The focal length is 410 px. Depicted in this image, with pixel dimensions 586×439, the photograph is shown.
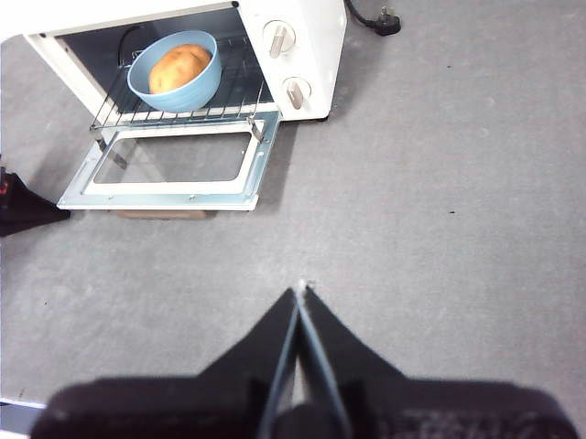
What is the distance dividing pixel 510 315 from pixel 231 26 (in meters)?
0.503

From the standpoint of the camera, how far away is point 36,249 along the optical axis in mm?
591

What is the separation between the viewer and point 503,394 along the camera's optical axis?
5.6 centimetres

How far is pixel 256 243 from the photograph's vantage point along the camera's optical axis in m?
0.504

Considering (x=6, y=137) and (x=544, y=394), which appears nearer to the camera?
(x=544, y=394)

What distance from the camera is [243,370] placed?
0.081 meters

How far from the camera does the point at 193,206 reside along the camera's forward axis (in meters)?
0.509

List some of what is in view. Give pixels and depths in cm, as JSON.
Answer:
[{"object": "potato", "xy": [179, 67], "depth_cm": 50.3}]

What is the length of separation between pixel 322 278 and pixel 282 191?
0.139m

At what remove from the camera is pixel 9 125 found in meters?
0.781

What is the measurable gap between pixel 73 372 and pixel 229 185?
0.913 feet

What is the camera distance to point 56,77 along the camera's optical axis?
2.742 feet

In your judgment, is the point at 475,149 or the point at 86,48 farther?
the point at 86,48

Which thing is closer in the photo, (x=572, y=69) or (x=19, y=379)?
(x=19, y=379)

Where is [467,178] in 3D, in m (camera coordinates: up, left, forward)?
(0.046, -0.193, 0.478)

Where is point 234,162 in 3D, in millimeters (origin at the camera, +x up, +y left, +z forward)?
(80, 93, 588)

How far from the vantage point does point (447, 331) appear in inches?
15.57

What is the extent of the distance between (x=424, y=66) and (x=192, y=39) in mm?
321
